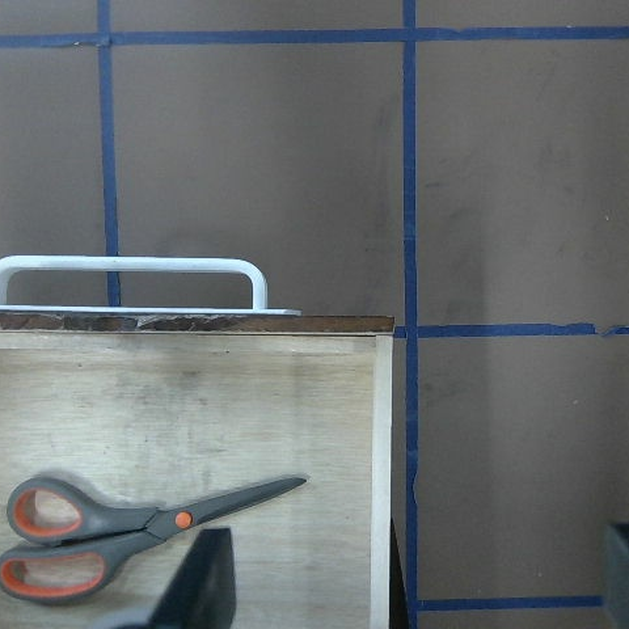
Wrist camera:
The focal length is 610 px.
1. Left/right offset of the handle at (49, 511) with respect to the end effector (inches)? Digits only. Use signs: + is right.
-8.6
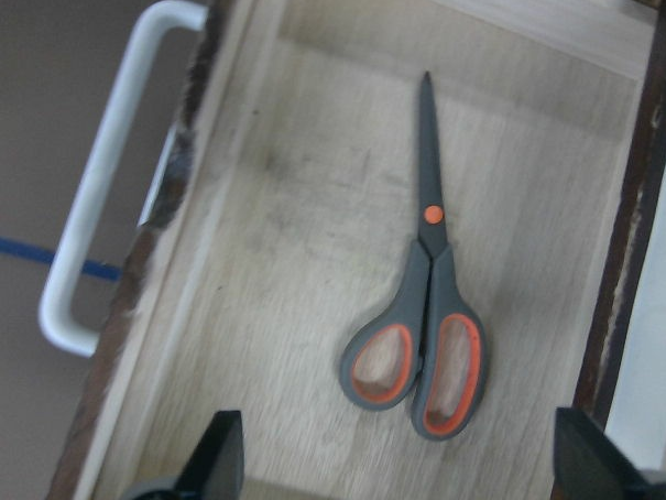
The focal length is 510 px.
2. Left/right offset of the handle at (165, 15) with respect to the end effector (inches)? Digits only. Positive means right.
-3.9
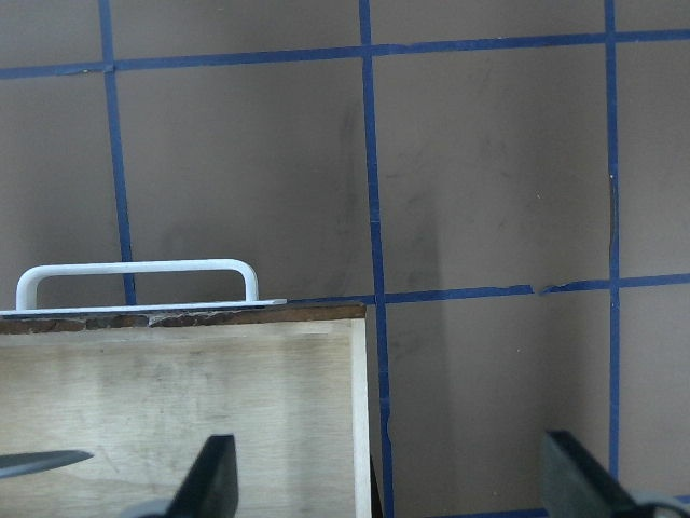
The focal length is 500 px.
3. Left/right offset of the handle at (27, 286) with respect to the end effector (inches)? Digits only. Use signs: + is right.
-9.3
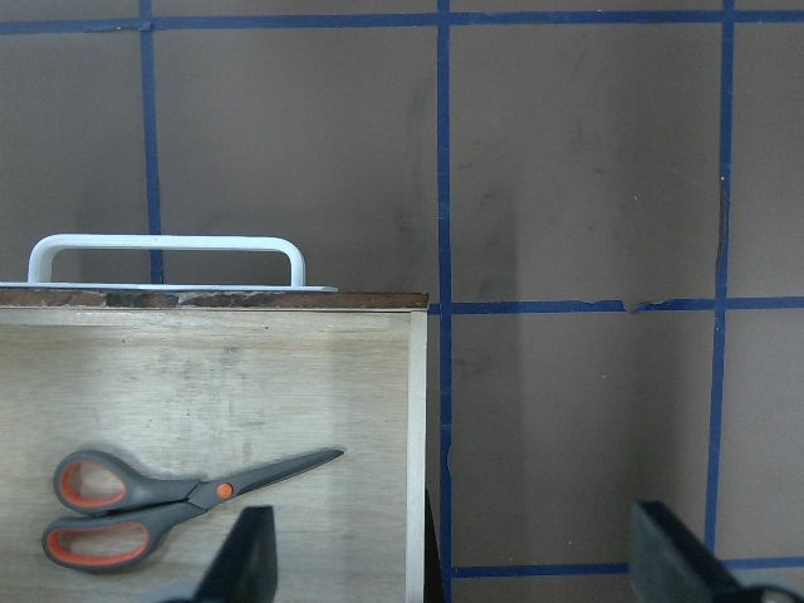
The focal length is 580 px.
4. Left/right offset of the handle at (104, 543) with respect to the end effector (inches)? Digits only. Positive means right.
-8.4
